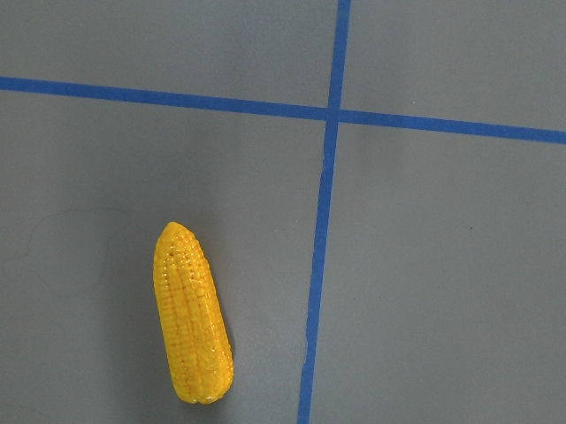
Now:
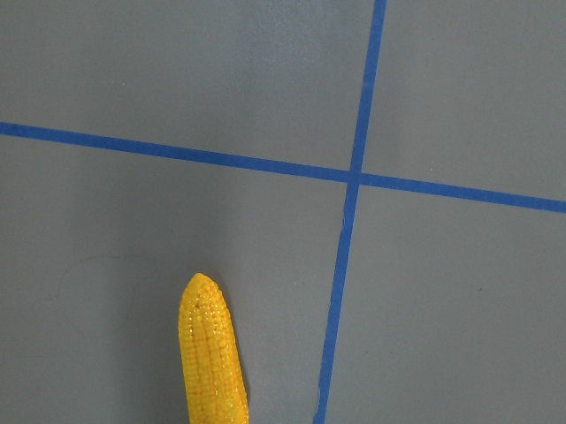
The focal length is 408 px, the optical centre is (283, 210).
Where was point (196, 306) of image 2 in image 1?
[170, 255]
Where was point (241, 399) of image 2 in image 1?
[224, 350]
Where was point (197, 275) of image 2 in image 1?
[171, 223]
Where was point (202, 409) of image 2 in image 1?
[182, 361]
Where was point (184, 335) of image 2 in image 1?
[159, 285]
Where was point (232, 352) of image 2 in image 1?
[211, 302]
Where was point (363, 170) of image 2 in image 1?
[341, 107]
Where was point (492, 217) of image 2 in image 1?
[481, 151]
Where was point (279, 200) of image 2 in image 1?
[255, 143]
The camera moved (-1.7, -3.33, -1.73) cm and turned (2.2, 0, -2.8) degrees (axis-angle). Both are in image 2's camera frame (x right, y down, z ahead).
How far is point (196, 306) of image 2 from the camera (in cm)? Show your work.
Match in image 1: (170, 255)
Lens distortion: small
Corrected for the turn = (170, 255) rotated by (-2.2, 0, 2.8) degrees = (167, 265)
Parallax in y = 265 − 306 = -41 px
Pixels from centre = 265 − 210 = 55 px
Depth = (focal length × move down − pixels from centre × move ahead) / parallax = (408 × (-3.33) − 55 × (-1.73)) / (-41) = (-1358.64 − (-95.15)) / (-41) = -1263.49 / (-41) = 30.8 cm
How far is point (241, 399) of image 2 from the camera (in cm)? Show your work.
Match in image 1: (224, 350)
Lens distortion: small
Corrected for the turn = (224, 350) rotated by (-2.2, 0, 2.8) degrees = (216, 365)
Parallax in y = 365 − 399 = -34 px
Pixels from centre = 365 − 210 = 155 px
Depth = (focal length × move down − pixels from centre × move ahead) / parallax = (408 × (-3.33) − 155 × (-1.73)) / (-34) = (-1358.64 − (-268.15)) / (-34) = -1090.49 / (-34) = 32.1 cm
